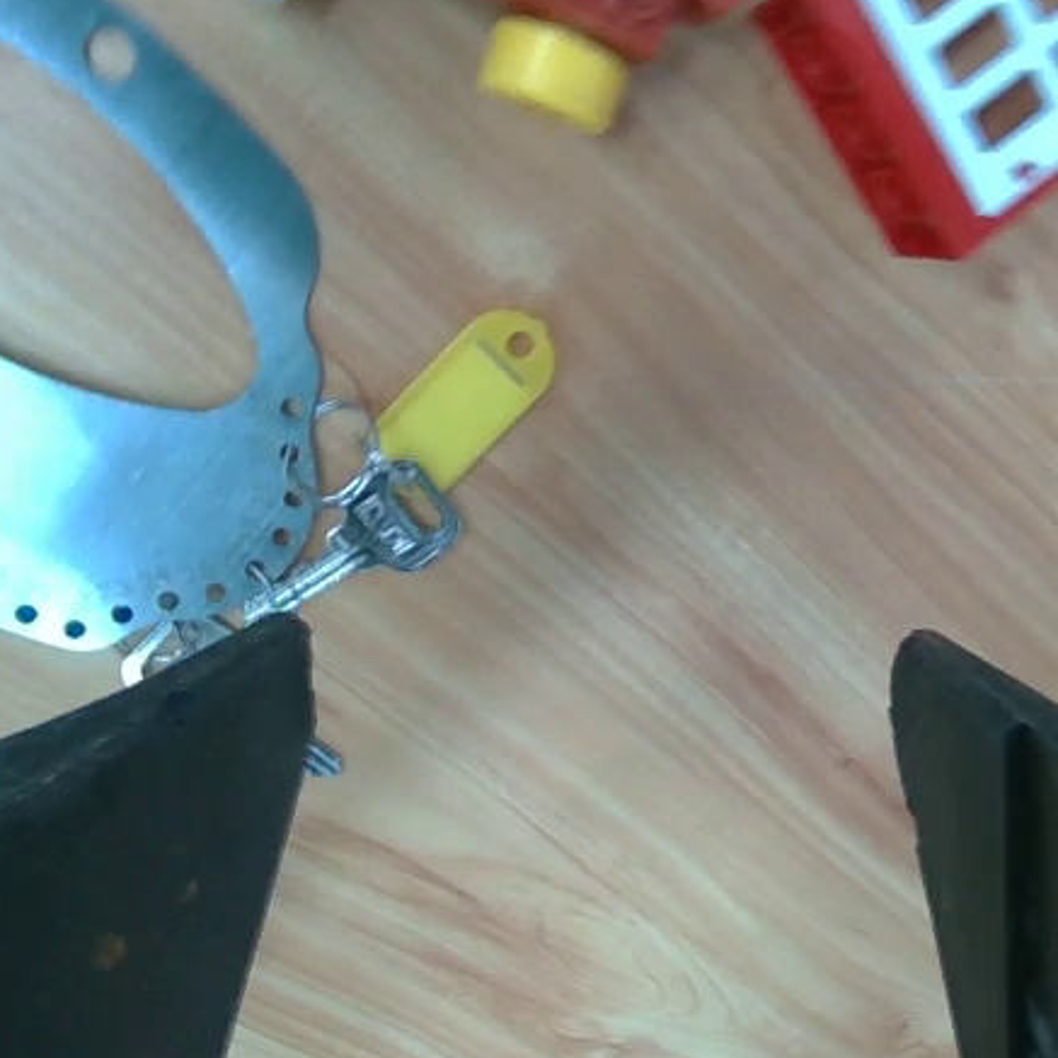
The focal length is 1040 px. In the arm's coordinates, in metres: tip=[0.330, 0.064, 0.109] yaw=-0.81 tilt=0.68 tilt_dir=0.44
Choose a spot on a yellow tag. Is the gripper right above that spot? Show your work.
Yellow tag: pixel (463, 403)
Going straight down, the gripper lands at: (518, 503)
Offset right in the picture ≈ -0.011 m
Offset up in the picture ≈ 0.024 m
Picture right, in the arm's axes = (cos(yaw), sin(yaw)) = (cos(-0.81), sin(-0.81)) = (0.689, -0.724)
Picture up, in the arm's axes = (-sin(yaw), cos(yaw)) = (0.724, 0.689)
Move = offset right × picture right + offset up × picture up = -0.011 × (0.689, -0.724) + 0.024 × (0.724, 0.689) = (0.010, 0.024) m
Goal = tip + move = (0.330, 0.064) + (0.010, 0.024) = (0.340, 0.088) m
Distance to move = √(0.010² + 0.024²) = 0.026 m
Lined up (within 0.02 m)? 0.026 ≥ 0.02, so no
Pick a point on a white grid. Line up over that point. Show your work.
White grid: pixel (1042, 69)
Going straight down, the gripper lands at: (518, 503)
Offset right in the picture ≈ 0.102 m
Offset up in the picture ≈ 0.090 m
Picture right, in the arm's axes = (cos(yaw), sin(yaw)) = (cos(-0.81), sin(-0.81)) = (0.689, -0.724)
Picture up, in the arm's axes = (-sin(yaw), cos(yaw)) = (0.724, 0.689)
Move = offset right × picture right + offset up × picture up = 0.102 × (0.689, -0.724) + 0.090 × (0.724, 0.689) = (0.135, -0.012) m
Goal = tip + move = (0.330, 0.064) + (0.135, -0.012) = (0.465, 0.052) m
Distance to move = √(0.135² + (-0.012)²) = 0.136 m
Already lined up (within 0.02 m)? 0.136 ≥ 0.02, so no
